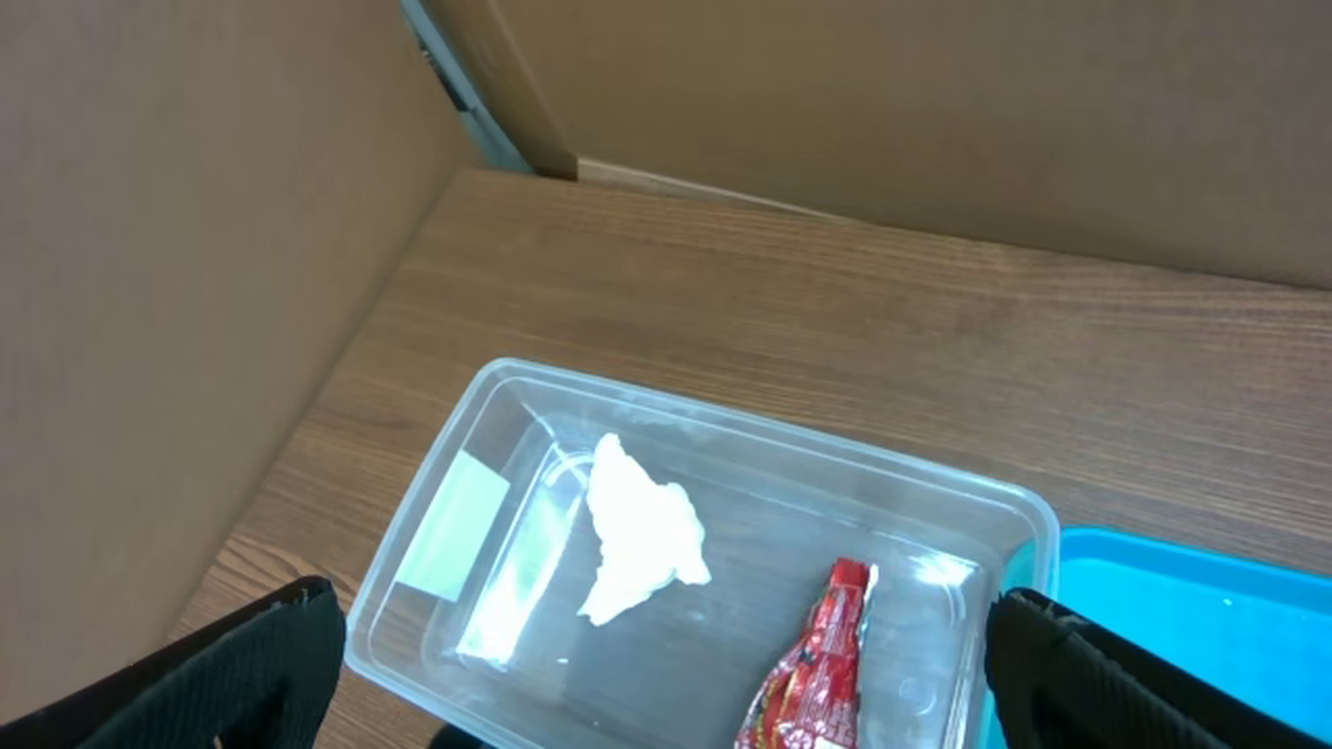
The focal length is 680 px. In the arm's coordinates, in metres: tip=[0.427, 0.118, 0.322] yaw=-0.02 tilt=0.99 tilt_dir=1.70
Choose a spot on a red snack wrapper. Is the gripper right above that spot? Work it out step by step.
Red snack wrapper: at (802, 714)
Spot straight below the gripper: (784, 720)
Error right in the picture ≈ 0.009 m
Error up in the picture ≈ 0.003 m
Picture right, in the arm's axes = (cos(yaw), sin(yaw)) = (cos(-0.02), sin(-0.02)) = (1.000, -0.020)
Picture up, in the arm's axes = (-sin(yaw), cos(yaw)) = (0.020, 1.000)
Move = error right * picture right + error up * picture up = 0.009 * (1.000, -0.020) + 0.003 * (0.020, 1.000) = (0.009, 0.003) m
Goal = tip + move = (0.427, 0.118) + (0.009, 0.003) = (0.436, 0.121) m
Distance to move = sqrt(0.009^2 + 0.003^2) = 0.009 m
Lined up (within 0.02 m)? 0.009 < 0.02, so yes
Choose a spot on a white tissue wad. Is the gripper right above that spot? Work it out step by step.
White tissue wad: at (646, 521)
Spot straight below the gripper: (784, 720)
Error right in the picture ≈ -0.071 m
Error up in the picture ≈ 0.104 m
Picture right, in the arm's axes = (cos(yaw), sin(yaw)) = (cos(-0.02), sin(-0.02)) = (1.000, -0.020)
Picture up, in the arm's axes = (-sin(yaw), cos(yaw)) = (0.020, 1.000)
Move = error right * picture right + error up * picture up = -0.071 * (1.000, -0.020) + 0.104 * (0.020, 1.000) = (-0.069, 0.105) m
Goal = tip + move = (0.427, 0.118) + (-0.069, 0.105) = (0.358, 0.223) m
Distance to move = sqrt((-0.069)^2 + 0.105^2) = 0.126 m
Lined up (within 0.02 m)? 0.126 >= 0.02, so no
